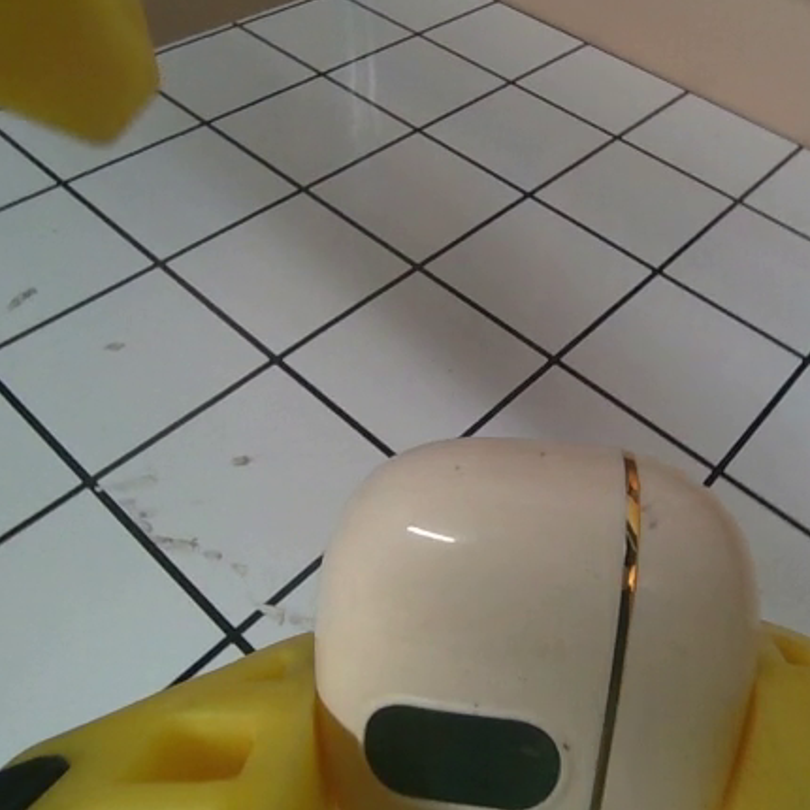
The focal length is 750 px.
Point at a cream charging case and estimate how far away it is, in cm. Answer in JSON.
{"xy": [539, 622], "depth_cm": 6.4}
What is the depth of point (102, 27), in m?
0.11
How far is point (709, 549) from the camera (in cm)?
6.6
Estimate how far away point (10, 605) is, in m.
0.28
